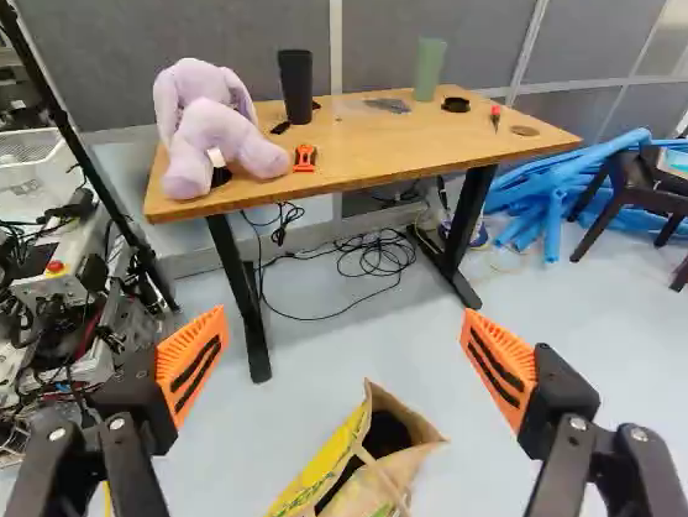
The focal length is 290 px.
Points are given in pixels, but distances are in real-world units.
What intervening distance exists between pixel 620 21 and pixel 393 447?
2.091m

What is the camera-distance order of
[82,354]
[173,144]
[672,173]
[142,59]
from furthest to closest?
[672,173] → [142,59] → [82,354] → [173,144]

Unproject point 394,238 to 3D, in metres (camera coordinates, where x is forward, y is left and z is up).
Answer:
(1.558, -0.265, 0.107)

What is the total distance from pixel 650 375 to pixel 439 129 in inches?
44.45

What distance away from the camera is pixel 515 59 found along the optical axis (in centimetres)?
127.9

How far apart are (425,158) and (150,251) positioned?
881mm

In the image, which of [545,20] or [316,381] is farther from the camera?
[545,20]

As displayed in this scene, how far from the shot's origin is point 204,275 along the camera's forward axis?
1348mm

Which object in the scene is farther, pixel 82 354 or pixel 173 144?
pixel 82 354

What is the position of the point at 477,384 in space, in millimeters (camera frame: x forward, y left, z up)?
(999, -446, -420)

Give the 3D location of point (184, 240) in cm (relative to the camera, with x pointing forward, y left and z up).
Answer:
(126.3, 67.9, 7.7)

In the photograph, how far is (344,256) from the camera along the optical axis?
1.450 metres

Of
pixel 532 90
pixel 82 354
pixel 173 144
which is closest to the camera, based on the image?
pixel 173 144

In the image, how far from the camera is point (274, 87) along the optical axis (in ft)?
3.290

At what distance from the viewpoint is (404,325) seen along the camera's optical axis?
1163 millimetres

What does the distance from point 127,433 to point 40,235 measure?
35.72 inches

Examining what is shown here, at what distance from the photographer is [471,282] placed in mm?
1332

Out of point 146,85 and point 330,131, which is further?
point 146,85

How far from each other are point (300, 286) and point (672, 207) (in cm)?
150.7

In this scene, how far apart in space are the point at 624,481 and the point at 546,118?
1953 mm

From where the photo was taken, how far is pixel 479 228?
141.1 cm

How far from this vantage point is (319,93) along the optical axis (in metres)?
1.037

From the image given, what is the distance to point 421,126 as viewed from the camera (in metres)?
0.817
